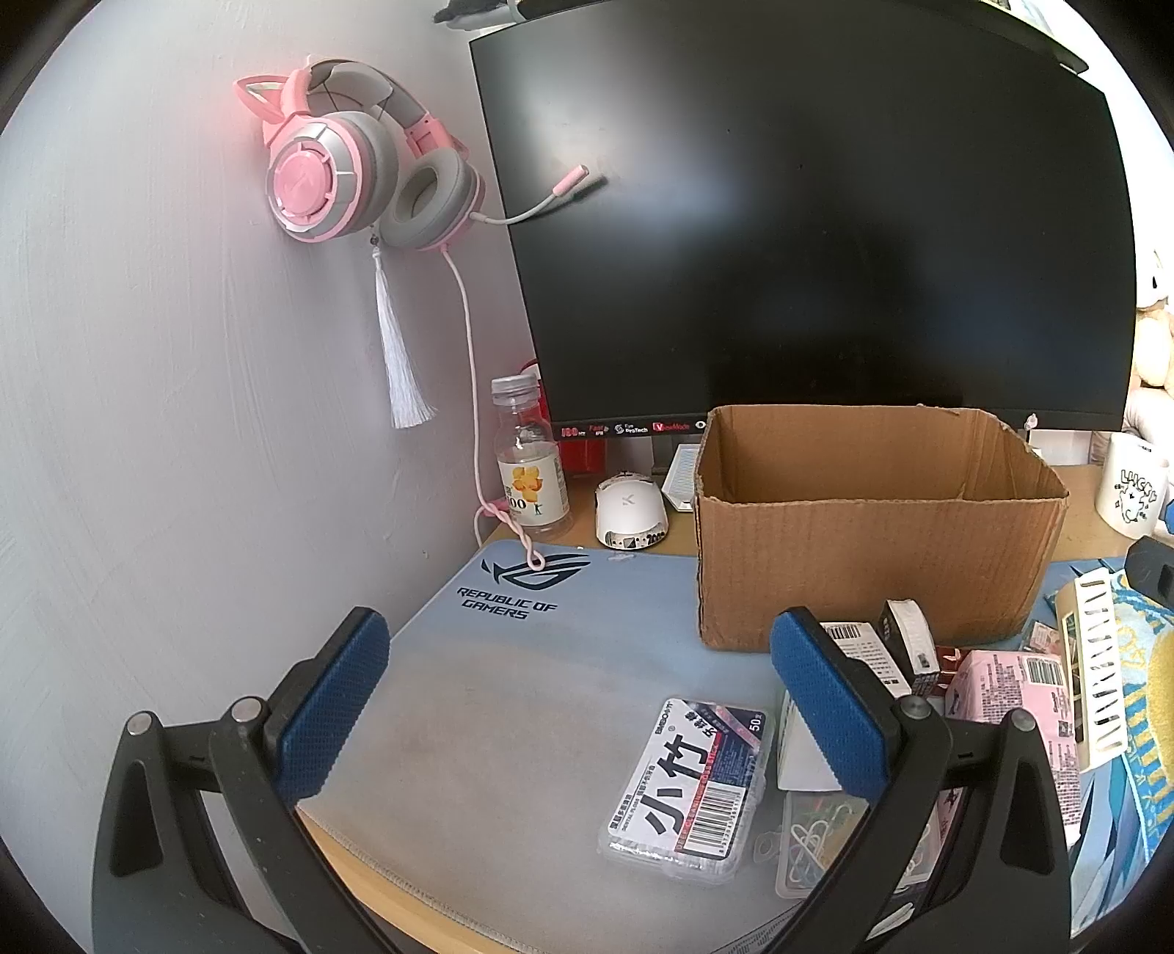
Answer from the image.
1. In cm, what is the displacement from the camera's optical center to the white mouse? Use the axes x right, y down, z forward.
4.1, 2.0, 38.2
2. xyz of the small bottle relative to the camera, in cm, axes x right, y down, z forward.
-4.9, -3.0, 38.6
